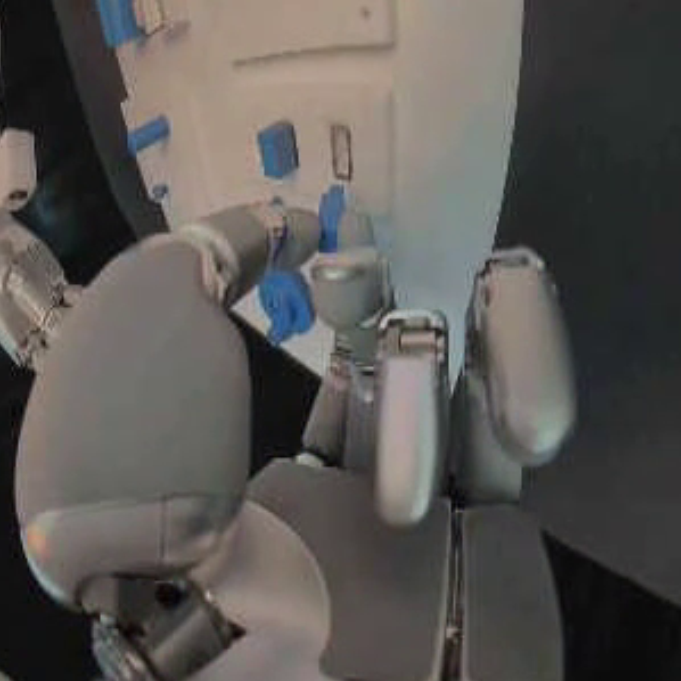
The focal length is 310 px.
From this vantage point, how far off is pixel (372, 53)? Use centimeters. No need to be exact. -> 11 centimetres
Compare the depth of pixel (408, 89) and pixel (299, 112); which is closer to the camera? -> pixel (408, 89)
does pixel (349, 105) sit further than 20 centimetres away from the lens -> no
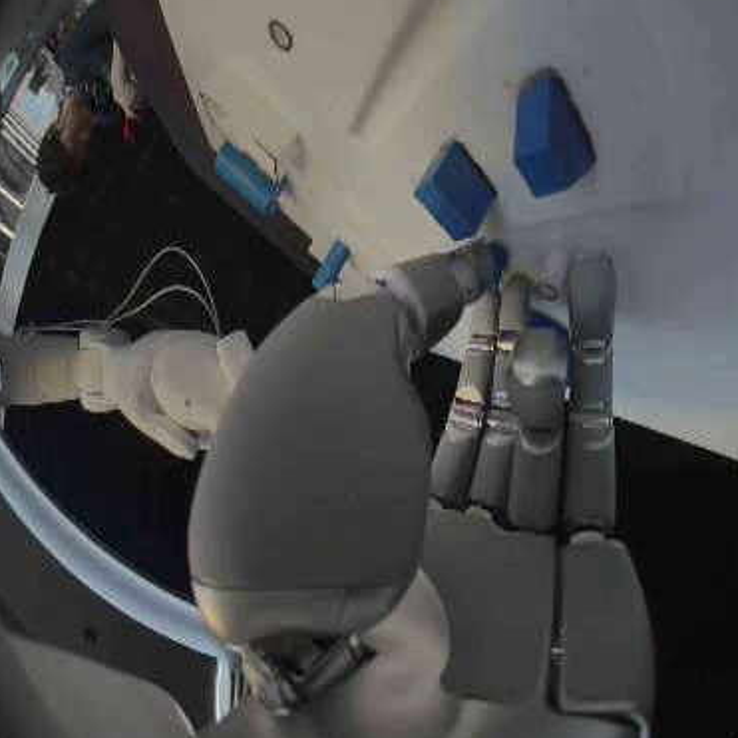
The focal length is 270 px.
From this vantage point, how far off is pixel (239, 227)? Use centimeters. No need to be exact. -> 50 centimetres
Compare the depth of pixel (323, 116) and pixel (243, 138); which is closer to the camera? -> pixel (323, 116)
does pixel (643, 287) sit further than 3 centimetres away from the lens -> yes
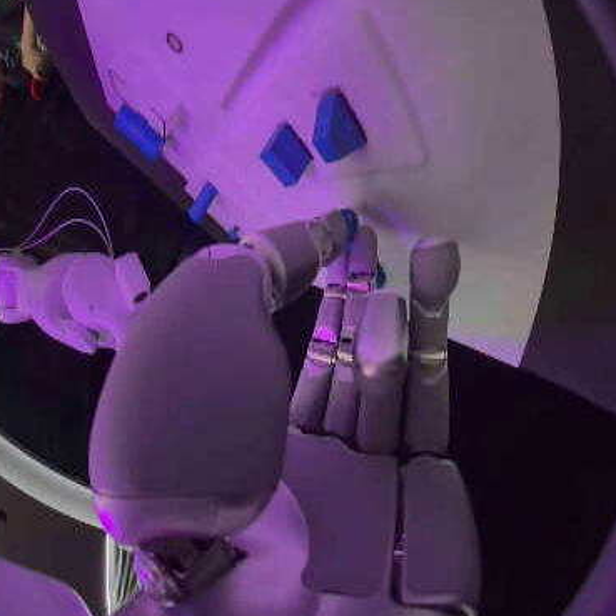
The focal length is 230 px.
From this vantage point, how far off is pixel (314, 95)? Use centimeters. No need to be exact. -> 8 centimetres
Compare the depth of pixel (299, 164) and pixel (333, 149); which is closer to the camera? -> pixel (333, 149)
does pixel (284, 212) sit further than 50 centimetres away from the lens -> no
